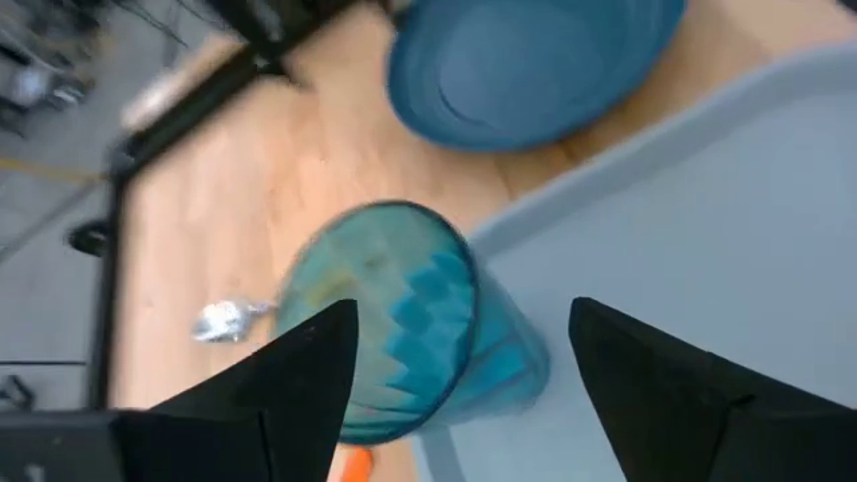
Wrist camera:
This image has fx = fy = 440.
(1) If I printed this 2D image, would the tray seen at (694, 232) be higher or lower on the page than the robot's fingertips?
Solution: higher
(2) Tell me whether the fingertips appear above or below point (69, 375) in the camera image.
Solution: above
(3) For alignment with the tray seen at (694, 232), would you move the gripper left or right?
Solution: right
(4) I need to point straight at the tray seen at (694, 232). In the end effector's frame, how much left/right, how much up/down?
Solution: right 14.3 centimeters / down 2.3 centimeters
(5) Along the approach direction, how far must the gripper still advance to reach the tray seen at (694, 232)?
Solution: 14.4 centimeters
